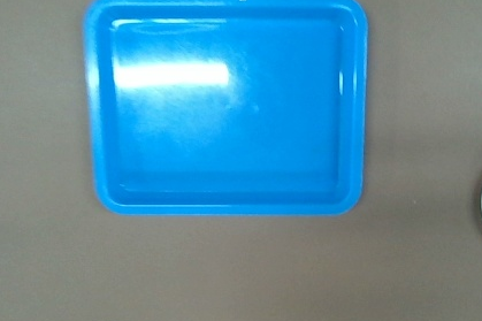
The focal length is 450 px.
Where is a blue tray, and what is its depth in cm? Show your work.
Position in the image: (228, 96)
Opposite edges: (90, 103), (364, 103)
Apparent size = 364 - 90 = 274 px
Physical size: about 33.5 cm
Depth = focal length * physical size / apparent size = 450 * 33.5 / 274 = 55.0 cm
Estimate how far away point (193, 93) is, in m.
0.563
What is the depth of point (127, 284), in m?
0.610
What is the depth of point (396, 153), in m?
0.582
